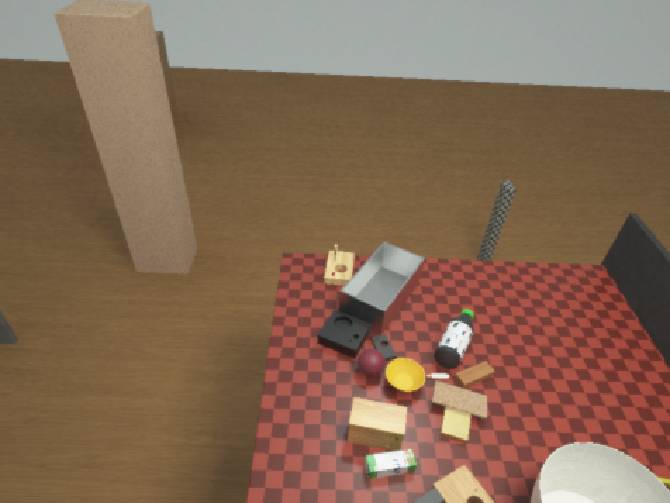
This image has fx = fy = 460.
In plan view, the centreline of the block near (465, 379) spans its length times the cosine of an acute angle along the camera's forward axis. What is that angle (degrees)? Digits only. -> 62
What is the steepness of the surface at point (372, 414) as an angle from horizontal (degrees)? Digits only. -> 0
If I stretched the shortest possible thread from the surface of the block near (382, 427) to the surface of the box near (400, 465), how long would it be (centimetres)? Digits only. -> 1.1
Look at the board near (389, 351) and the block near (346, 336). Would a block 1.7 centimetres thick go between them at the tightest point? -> No.
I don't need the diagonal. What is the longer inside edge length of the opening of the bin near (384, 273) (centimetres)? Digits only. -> 23.2
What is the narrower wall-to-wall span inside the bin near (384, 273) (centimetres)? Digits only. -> 11.7
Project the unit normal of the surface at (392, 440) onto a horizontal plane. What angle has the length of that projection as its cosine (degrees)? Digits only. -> 0
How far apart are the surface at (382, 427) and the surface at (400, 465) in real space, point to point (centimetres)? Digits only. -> 7.8
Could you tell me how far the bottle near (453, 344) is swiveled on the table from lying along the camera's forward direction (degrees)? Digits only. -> 27
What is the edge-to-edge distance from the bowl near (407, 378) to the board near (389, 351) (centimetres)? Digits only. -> 3.2
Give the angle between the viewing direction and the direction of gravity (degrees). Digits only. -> 51
